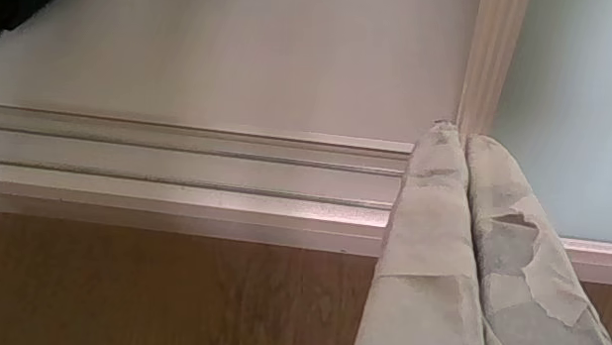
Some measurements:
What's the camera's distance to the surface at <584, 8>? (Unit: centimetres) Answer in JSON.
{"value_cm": 32.8}
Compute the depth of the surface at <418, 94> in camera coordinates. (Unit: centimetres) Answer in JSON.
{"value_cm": 72.5}
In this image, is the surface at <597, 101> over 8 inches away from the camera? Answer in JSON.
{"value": true}
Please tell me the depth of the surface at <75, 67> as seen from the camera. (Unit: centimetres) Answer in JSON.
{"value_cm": 78.0}
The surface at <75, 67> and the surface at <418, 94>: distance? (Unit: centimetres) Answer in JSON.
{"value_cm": 39.6}
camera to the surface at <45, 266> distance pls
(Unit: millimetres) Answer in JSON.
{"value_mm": 756}
